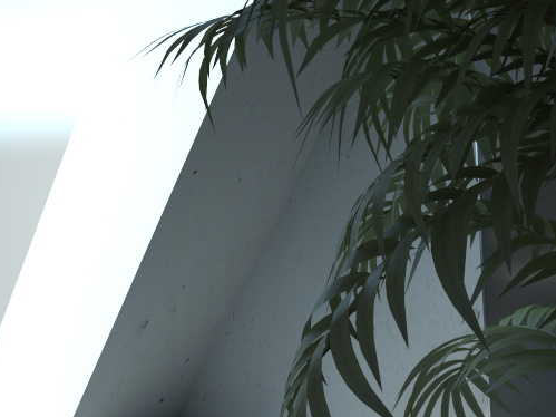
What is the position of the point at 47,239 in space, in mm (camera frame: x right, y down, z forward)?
(-556, 75, 2406)

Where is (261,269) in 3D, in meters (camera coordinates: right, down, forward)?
(-0.04, 0.16, 2.57)

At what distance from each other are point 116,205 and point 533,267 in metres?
1.58

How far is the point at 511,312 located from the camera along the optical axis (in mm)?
2123

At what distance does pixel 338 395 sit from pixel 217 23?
172cm

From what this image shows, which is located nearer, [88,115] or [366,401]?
[366,401]

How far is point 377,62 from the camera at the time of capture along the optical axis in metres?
0.82

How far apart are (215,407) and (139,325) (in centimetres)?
47

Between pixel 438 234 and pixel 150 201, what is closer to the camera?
pixel 438 234

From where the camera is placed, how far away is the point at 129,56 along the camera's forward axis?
2.17m

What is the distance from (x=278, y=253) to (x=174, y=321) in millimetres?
313

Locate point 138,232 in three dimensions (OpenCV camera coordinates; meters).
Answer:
(-0.31, 0.05, 2.20)

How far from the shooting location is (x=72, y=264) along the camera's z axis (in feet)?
7.73

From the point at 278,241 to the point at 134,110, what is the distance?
0.55 meters

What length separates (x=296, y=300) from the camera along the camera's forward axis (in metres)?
2.50

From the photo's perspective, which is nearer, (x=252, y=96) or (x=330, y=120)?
(x=252, y=96)

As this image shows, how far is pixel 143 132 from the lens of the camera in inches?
85.1

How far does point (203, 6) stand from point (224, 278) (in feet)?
2.52

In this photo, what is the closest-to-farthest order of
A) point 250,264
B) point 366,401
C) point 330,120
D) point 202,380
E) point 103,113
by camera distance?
point 366,401, point 103,113, point 330,120, point 250,264, point 202,380

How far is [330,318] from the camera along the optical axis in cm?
65

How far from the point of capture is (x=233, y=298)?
8.57 ft

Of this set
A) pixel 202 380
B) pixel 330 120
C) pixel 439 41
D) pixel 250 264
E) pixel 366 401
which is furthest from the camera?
pixel 202 380

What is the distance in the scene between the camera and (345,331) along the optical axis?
0.61m
